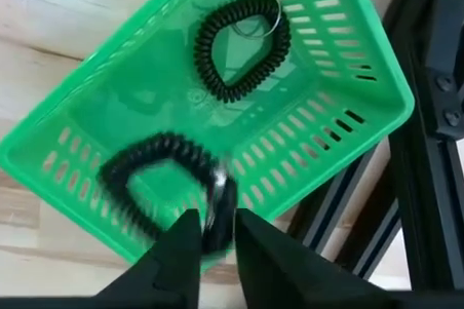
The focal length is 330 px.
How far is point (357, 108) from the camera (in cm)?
16.9
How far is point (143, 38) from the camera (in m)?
0.168
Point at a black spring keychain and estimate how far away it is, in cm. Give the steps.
Position in the image: (253, 5)
Opposite edges: (199, 72), (286, 17)
Size in the image = √((286 - 199)² + (72 - 17)²) = 103 px
Physical size ≈ 5.2 cm
Distance from the camera = focal length · physical size / size in the image = 330 · 5.2 / 103 = 16.7 cm
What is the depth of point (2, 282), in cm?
22.9
